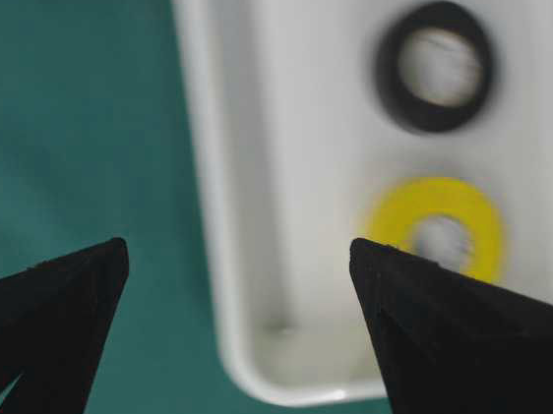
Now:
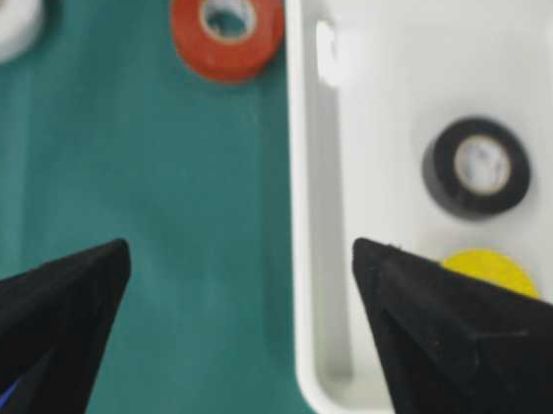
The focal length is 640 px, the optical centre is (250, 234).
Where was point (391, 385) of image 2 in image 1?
on the gripper
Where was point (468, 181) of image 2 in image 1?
[425, 93]
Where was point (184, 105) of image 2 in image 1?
[55, 6]
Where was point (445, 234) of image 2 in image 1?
[394, 154]
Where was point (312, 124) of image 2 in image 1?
[227, 26]
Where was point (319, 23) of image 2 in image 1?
out of view
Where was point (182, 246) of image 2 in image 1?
[74, 196]
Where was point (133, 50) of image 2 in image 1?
out of view
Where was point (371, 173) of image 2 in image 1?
[305, 83]
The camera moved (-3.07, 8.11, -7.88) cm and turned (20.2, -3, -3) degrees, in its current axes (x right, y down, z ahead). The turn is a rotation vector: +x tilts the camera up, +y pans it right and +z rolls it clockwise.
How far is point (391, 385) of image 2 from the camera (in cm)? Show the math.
In image 1: it moves with the camera, so can't triangulate
Depth ≈ 13.1 cm
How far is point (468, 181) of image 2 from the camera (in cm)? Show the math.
In image 1: (425, 93)
Lens distortion: small
With the camera's turn undone = (425, 93) rotated by (-20.2, 3, 3) degrees = (461, 331)
Parallax in y = 331 - 181 = 150 px
Pixels from centre = 331 - 234 = 97 px
Depth = (focal length * move down - pixels from centre * move ahead) / parallax = (640 * 8.11 - 97 * (-7.88)) / 150 = (5190.4 - (-764.36)) / 150 = 5954.76 / 150 = 39.7 cm
